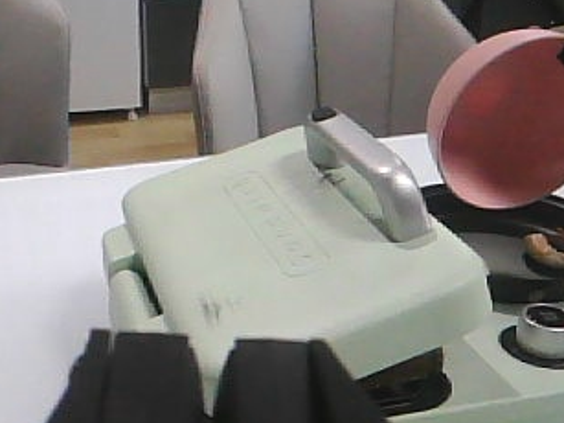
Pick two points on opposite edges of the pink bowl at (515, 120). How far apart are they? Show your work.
Real size ≈ 11.9 cm
Edges: (471, 48), (555, 188)
Size in the image = √((555 - 471)² + (188 - 48)²) = 163 px
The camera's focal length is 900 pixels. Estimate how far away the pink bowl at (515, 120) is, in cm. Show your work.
Distance from the camera = focal length · real size / size in the image = 900 · 11.9 / 163 = 65.7 cm
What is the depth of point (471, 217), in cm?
70.5
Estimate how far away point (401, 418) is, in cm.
47.3
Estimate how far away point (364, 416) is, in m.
0.093
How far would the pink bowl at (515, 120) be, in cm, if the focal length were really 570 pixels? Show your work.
Distance from the camera = focal length · real size / size in the image = 570 · 11.9 / 163 = 41.6 cm
